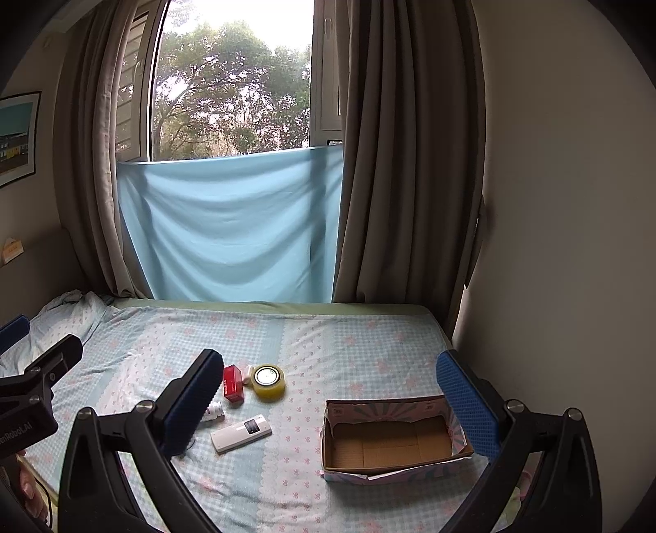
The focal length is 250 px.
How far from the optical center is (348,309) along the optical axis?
0.99 m

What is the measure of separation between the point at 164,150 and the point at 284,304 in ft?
3.27

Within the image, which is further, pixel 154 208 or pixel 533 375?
pixel 154 208

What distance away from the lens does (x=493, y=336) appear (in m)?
0.76

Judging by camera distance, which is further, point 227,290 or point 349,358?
point 227,290

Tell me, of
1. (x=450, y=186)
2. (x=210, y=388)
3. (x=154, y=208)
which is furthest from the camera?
(x=154, y=208)

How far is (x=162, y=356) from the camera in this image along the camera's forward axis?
715mm

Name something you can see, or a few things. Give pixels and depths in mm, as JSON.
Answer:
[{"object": "bed sheet", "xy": [348, 349], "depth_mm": 801}, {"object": "tape", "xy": [268, 380], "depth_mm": 641}, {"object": "curtains", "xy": [406, 164], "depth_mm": 791}, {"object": "box", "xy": [393, 441], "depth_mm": 500}, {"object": "remote", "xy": [240, 433], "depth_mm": 508}]

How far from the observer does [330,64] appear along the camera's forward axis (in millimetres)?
772

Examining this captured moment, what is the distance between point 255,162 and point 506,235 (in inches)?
40.52

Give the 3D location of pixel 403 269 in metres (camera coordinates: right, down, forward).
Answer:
(0.308, -0.046, 1.004)

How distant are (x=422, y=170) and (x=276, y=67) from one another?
0.79m

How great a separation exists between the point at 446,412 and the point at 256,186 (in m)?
1.09

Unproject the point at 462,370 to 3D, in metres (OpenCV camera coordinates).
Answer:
(0.056, 0.038, 0.090)

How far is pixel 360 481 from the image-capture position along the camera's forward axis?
39.0 centimetres

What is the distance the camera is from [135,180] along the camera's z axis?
94.6cm

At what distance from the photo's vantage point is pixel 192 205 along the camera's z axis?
104.3 cm

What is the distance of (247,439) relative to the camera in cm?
49.8
